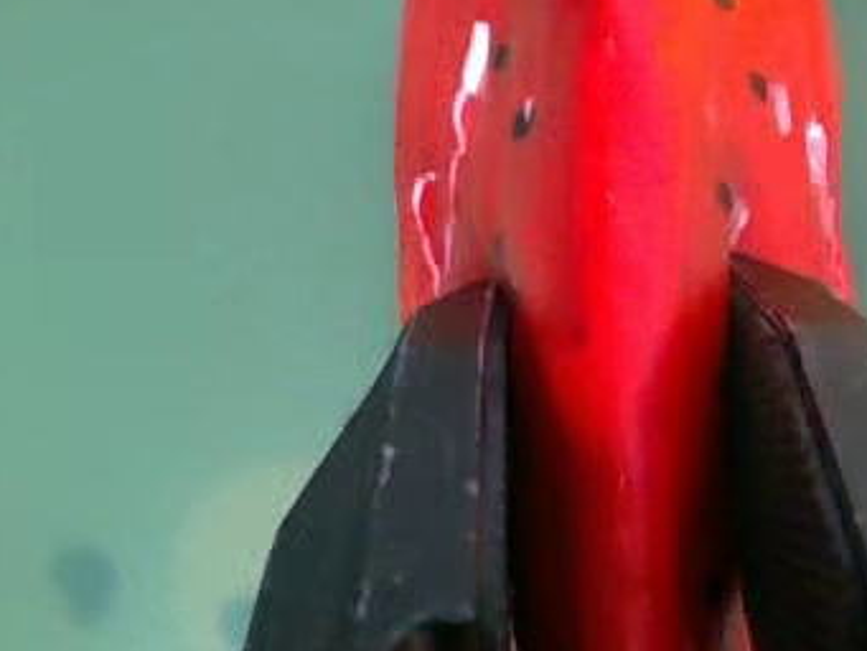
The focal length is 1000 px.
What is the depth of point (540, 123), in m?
0.079
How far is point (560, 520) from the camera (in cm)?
7.1
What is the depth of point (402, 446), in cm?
6.4
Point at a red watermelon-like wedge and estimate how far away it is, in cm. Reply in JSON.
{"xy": [621, 82], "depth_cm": 7.4}
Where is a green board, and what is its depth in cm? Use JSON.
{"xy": [49, 110], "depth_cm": 18.3}
